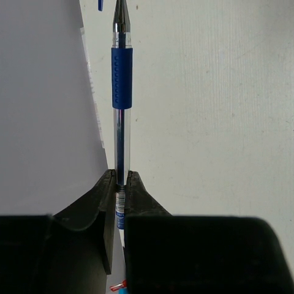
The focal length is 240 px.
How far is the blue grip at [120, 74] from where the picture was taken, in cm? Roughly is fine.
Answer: 11 centimetres
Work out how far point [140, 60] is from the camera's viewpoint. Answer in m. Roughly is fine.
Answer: 0.45 metres
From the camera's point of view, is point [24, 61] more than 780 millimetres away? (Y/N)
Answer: N
